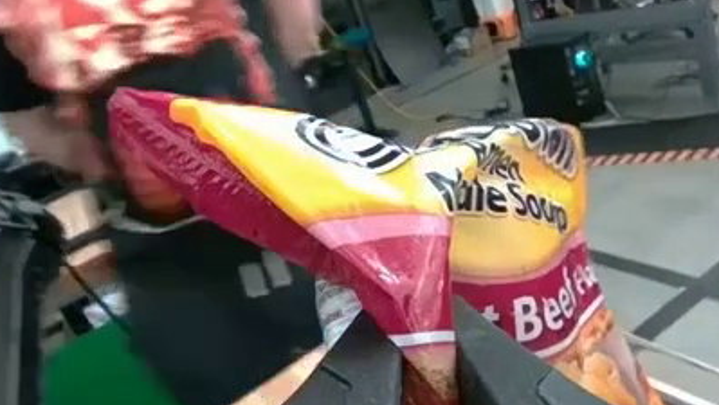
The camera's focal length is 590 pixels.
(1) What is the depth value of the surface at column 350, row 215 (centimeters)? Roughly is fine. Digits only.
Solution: 9
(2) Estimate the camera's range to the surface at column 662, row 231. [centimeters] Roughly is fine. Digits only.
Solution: 215
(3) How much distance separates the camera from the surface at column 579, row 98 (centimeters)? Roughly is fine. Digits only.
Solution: 334
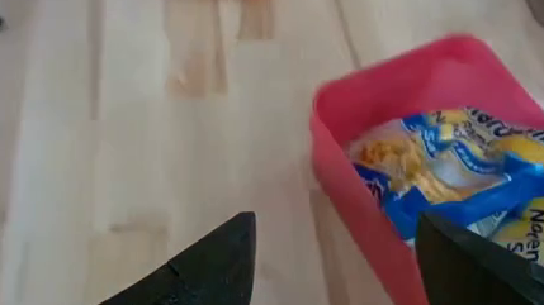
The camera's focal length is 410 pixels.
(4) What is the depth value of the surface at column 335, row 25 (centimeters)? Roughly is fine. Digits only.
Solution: 34
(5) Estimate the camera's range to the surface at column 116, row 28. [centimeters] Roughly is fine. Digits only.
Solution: 32
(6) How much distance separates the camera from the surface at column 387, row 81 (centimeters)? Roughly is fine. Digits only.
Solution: 25
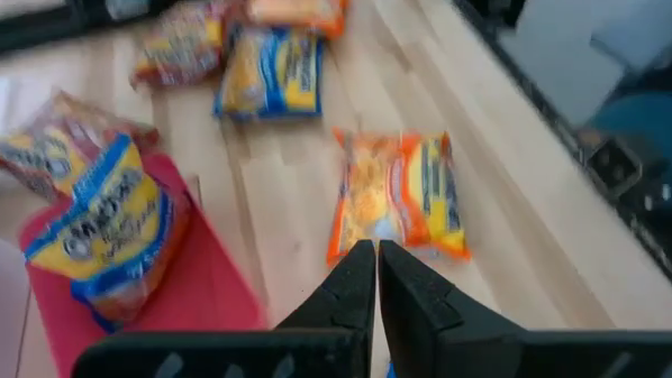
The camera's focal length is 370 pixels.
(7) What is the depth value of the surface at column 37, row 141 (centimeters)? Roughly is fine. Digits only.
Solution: 37
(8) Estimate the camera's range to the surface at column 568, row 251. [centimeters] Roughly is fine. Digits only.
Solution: 31
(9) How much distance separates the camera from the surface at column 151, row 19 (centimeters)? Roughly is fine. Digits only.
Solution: 53
